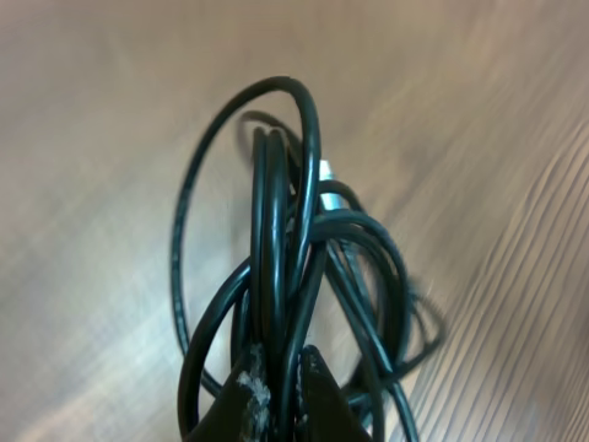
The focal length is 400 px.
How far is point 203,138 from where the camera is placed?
0.334 meters

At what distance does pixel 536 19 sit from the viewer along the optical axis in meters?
0.483

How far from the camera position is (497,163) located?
15.16 inches

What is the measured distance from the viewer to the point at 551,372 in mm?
316

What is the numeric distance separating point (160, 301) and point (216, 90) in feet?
0.625

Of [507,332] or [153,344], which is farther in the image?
[507,332]

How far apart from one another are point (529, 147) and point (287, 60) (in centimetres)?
25.7

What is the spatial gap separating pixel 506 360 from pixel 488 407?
4.0 centimetres

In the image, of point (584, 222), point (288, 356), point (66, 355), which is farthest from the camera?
point (584, 222)

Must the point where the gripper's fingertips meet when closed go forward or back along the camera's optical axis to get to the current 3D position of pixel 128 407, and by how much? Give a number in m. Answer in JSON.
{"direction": "forward", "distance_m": 0.156}

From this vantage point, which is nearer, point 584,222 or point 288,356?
point 288,356

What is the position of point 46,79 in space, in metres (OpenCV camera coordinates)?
(-0.207, -0.118, 0.327)

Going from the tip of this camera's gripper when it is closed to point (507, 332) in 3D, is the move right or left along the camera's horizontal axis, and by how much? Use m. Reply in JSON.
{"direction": "right", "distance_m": 0.174}

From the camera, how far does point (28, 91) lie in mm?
320

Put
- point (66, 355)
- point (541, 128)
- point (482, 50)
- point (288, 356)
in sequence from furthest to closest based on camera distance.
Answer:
point (482, 50)
point (541, 128)
point (66, 355)
point (288, 356)

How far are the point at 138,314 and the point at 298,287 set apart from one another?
20.8cm

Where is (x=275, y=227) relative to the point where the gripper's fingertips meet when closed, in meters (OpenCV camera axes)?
(-0.003, -0.032, 0.004)

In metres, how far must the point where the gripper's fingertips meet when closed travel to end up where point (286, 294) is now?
0.016

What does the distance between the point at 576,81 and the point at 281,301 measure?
516mm

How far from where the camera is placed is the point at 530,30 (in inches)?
18.63

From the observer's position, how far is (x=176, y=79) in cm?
35.1

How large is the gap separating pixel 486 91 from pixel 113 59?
0.368 meters

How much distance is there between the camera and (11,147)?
0.300 m

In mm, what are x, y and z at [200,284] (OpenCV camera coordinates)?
(-68, 46, 289)

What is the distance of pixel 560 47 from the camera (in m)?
0.472

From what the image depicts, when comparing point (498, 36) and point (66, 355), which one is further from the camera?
point (498, 36)

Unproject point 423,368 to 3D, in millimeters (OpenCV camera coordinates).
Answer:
(96, 110, 297)
